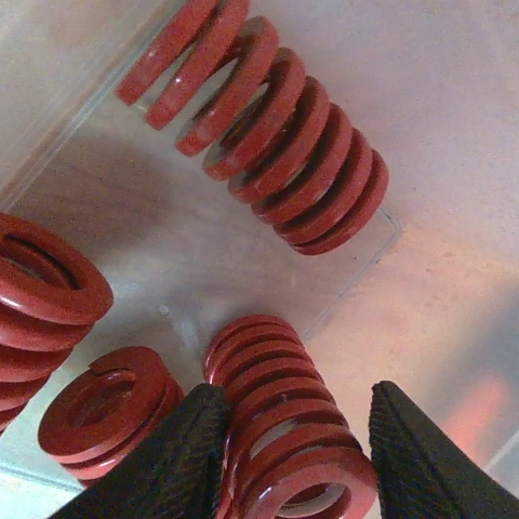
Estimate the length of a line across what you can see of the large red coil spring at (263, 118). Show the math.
True size ~ 5.1 cm
Edges: (162, 30), (372, 213)
Size in pixels = sqrt((372 - 162)**2 + (213 - 30)**2) = 279 px
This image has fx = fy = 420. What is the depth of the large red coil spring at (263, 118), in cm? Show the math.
Depth = focal length * true size / size in pixels = 420 * 5.1 / 279 = 7.7 cm
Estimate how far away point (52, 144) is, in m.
0.09
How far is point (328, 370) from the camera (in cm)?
14.5
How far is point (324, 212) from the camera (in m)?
0.09
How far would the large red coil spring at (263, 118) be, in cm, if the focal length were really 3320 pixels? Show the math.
Depth = focal length * true size / size in pixels = 3320 * 5.1 / 279 = 60.7 cm
